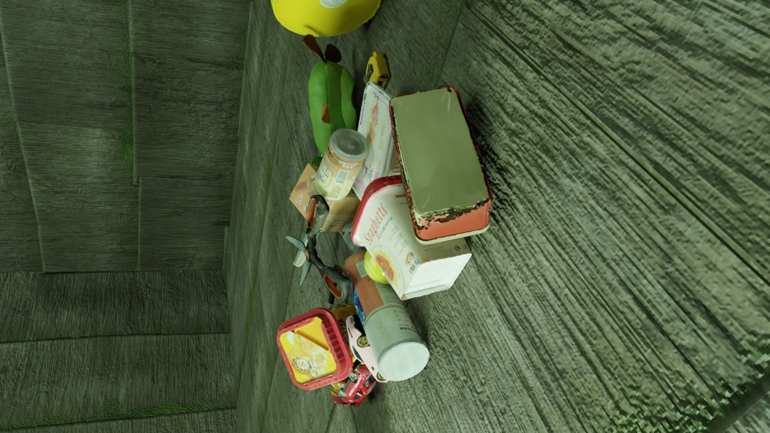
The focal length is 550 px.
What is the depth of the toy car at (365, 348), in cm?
83.9
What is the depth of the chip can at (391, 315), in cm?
81.1
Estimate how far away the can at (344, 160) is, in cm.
83.2
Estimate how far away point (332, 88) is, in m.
0.98
